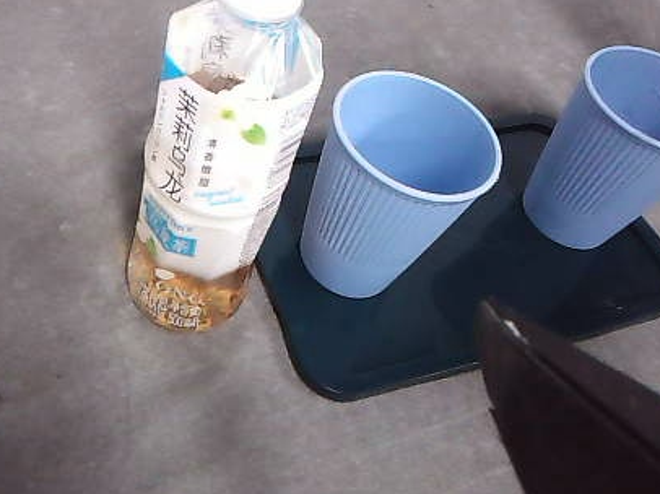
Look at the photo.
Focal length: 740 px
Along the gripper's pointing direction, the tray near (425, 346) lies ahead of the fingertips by 22.9 cm.
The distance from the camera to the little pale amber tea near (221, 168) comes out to 28.4 cm.
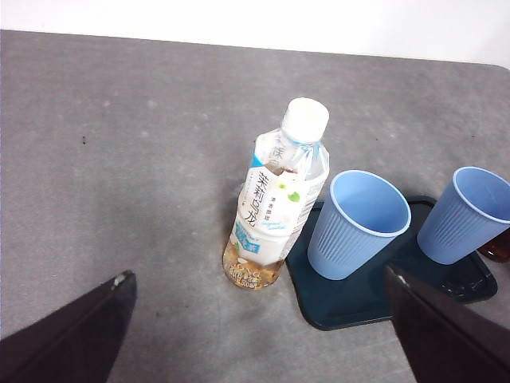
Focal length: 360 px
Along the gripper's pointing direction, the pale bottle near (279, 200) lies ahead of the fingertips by 15.3 cm.
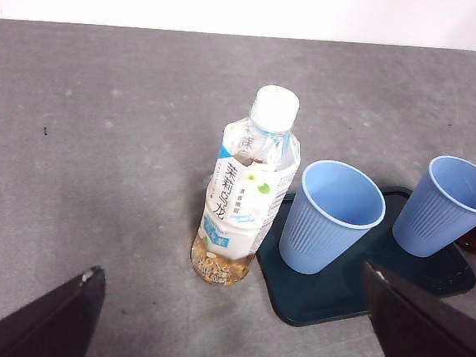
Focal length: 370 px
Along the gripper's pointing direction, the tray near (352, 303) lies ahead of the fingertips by 22.2 cm.
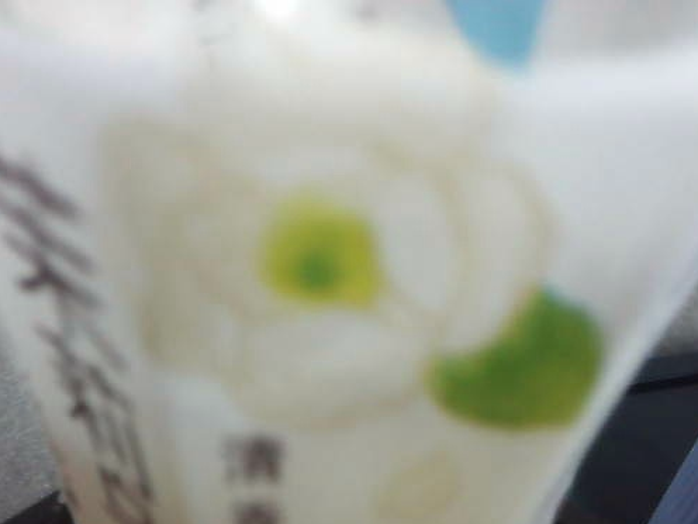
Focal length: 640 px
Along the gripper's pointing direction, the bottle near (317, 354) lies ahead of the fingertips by 6.3 cm.
